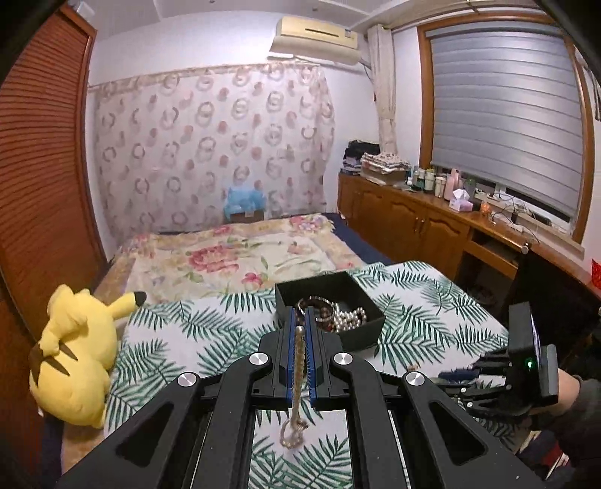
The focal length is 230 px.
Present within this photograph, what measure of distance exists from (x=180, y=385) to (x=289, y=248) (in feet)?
3.851

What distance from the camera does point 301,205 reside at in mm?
2269

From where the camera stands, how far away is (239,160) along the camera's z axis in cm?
191.8

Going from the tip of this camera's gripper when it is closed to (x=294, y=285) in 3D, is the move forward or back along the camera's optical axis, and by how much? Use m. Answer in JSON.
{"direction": "forward", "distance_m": 0.244}

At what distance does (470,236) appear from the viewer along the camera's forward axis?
3.527ft

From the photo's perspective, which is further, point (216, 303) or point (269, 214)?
point (269, 214)

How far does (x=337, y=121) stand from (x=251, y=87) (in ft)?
3.006

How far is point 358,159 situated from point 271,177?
855mm

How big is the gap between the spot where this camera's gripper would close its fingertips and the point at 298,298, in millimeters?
256

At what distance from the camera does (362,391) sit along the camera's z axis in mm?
63

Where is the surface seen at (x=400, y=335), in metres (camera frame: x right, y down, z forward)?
(0.163, 0.129, 0.338)

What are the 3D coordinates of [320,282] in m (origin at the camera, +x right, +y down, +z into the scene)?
(0.034, 0.044, 0.389)

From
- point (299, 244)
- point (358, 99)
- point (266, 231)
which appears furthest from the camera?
point (358, 99)

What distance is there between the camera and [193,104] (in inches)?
59.70

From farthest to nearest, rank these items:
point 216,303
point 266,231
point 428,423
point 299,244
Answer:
1. point 266,231
2. point 299,244
3. point 216,303
4. point 428,423

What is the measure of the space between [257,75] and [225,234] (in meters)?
1.512

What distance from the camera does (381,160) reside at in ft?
5.591

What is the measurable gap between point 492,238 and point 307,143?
175.1 cm

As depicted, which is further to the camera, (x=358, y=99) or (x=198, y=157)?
(x=358, y=99)

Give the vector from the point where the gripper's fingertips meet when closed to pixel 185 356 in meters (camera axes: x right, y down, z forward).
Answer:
(-0.168, 0.112, 0.157)

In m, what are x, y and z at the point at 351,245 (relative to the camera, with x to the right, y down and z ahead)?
(0.290, -0.061, 1.291)

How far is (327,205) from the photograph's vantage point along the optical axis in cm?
240.8

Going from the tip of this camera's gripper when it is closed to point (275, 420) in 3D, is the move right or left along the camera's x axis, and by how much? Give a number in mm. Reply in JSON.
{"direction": "left", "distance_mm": 29}

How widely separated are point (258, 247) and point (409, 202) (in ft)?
3.579

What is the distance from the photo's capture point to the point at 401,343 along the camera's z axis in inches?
12.66

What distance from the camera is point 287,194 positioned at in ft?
7.157

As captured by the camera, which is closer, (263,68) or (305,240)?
(305,240)
